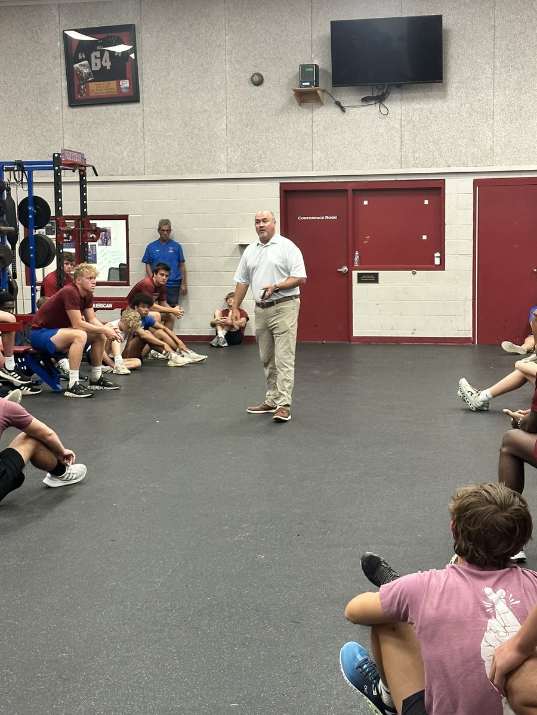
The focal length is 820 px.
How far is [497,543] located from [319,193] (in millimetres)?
10392

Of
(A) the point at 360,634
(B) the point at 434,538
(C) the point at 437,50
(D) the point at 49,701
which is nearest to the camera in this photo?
(D) the point at 49,701

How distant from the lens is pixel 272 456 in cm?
519

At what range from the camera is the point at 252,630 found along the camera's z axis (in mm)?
2764

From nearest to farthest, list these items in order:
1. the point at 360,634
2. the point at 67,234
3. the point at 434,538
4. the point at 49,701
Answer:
the point at 49,701
the point at 360,634
the point at 434,538
the point at 67,234

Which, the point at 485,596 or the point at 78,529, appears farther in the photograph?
the point at 78,529

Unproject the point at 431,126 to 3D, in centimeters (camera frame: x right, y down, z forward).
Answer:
(224, -319, 1134)

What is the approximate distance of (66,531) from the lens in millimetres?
3820

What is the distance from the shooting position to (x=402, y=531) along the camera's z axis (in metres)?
3.71

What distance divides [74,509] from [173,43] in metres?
9.42

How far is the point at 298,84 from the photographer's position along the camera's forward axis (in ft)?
37.9

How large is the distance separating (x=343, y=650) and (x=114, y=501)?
2.31 metres

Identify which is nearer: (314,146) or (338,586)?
(338,586)

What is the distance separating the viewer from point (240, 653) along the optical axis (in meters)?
2.61

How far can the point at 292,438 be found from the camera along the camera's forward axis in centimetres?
569

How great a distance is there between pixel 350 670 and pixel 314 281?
10.0 metres

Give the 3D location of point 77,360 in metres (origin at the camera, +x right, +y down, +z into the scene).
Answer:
(-1.76, 0.03, 7.61)

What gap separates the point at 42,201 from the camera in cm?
945

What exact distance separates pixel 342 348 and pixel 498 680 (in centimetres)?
957

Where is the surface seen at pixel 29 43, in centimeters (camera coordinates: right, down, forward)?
(-359, -472, 1236)

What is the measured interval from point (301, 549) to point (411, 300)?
8470 mm

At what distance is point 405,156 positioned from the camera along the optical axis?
37.6 ft
